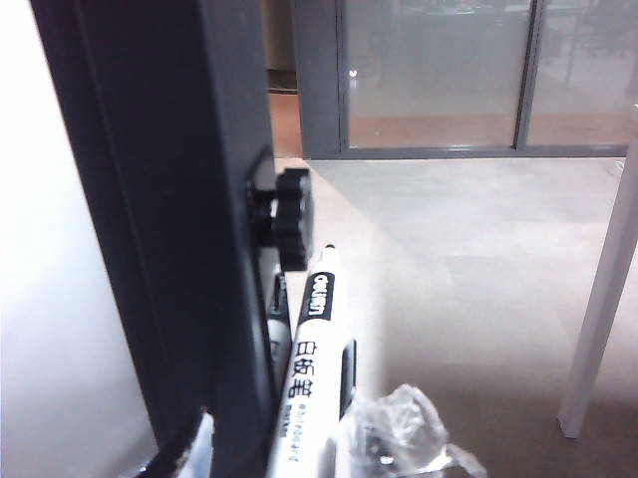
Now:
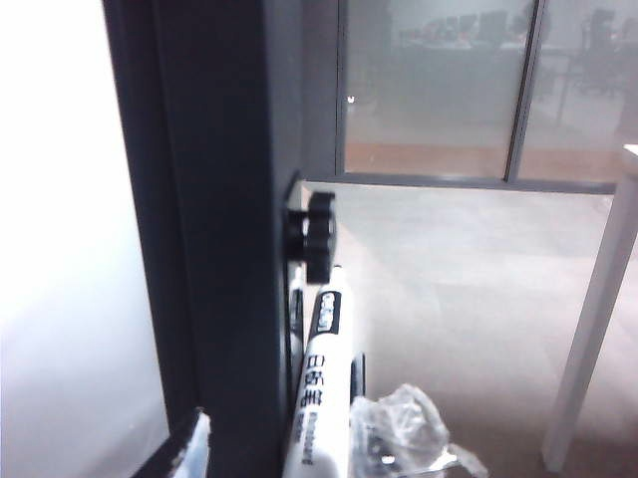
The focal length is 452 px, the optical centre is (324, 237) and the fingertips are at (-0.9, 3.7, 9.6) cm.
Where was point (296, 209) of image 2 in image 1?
[264, 189]
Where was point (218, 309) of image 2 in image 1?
[182, 300]
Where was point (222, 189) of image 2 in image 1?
[169, 172]
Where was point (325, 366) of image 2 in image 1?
[316, 354]
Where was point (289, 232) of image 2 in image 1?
[256, 215]
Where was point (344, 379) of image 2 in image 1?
[335, 369]
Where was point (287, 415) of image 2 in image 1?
[272, 407]
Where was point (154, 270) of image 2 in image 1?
[116, 270]
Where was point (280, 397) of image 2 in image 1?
[259, 389]
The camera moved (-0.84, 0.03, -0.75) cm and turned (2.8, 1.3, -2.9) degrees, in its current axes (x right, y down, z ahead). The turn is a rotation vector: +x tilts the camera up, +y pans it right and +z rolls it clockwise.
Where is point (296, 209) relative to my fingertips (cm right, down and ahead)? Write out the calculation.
In image 1: (264, 189)
Lens distortion: small
Corrected for the turn = (264, 189) rotated by (-2.8, -1.3, 2.9) degrees = (256, 208)
Disparity in x = 256 - 296 = -40 px
Pixels from centre = 256 - 324 = -68 px
Depth = (focal length × move right - pixels from centre × move ahead) / disparity = (452 × (-0.84) - (-68) × (-0.75)) / (-40) = (-379.68 - 51) / (-40) = -430.68 / (-40) = 10.8 cm
Right of the camera = (x - centre x) × depth / focal length = (296 - 324) × 10.8 / 452 = -0.7 cm
Down from the camera = (y - centre y) × depth / focal length = (209 - 237) × 10.8 / 452 = -0.7 cm
From the fingertips = (right, down, depth) - fingertips = (-0.7, -0.7, 10.8) - (-0.9, 3.7, 9.6) = (0.2, -4.4, 1.2) cm
Between the fingers? no
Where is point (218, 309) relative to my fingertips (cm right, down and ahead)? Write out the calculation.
In image 1: (182, 300)
Lens distortion: small
Corrected for the turn = (182, 300) rotated by (-2.8, -1.3, 2.9) degrees = (166, 316)
Disparity in x = 166 - 218 = -52 px
Pixels from centre = 166 - 324 = -158 px
Depth = (focal length × move right - pixels from centre × move ahead) / disparity = (452 × (-0.84) - (-158) × (-0.75)) / (-52) = (-379.68 - 118.5) / (-52) = -498.18 / (-52) = 9.6 cm
Right of the camera = (x - centre x) × depth / focal length = (218 - 324) × 9.6 / 452 = -2.3 cm
Down from the camera = (y - centre y) × depth / focal length = (309 - 237) × 9.6 / 452 = 1.5 cm
From the fingertips = (right, down, depth) - fingertips = (-2.3, 1.5, 9.6) - (-0.9, 3.7, 9.6) = (-1.4, -2.2, 0.0) cm
Between the fingers? no
